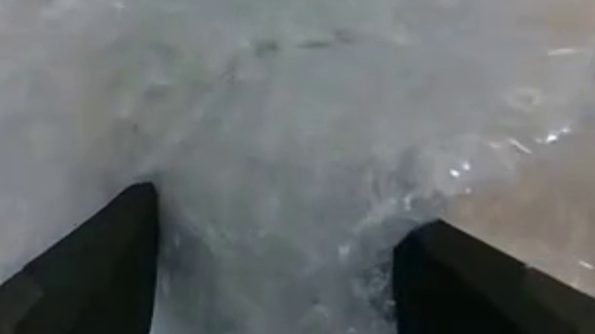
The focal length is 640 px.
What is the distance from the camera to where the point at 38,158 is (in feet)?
0.421

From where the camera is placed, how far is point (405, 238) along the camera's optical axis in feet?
0.296

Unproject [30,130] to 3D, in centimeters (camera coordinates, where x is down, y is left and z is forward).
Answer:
(-0.8, 5.7, 13.0)

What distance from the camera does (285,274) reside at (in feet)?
0.343

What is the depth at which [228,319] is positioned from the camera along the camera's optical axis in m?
0.108

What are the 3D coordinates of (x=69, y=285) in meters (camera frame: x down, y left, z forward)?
(0.013, 0.024, 0.066)

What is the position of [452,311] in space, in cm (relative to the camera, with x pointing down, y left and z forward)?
(1.6, -1.7, 7.8)

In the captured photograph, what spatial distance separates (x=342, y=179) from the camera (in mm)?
107

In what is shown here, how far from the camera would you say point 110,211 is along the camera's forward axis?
0.291 feet

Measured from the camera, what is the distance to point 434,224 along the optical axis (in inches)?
3.64

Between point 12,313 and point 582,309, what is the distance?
5.8cm

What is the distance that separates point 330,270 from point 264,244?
11mm

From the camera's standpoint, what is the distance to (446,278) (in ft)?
0.259

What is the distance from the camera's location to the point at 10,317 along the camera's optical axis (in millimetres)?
59
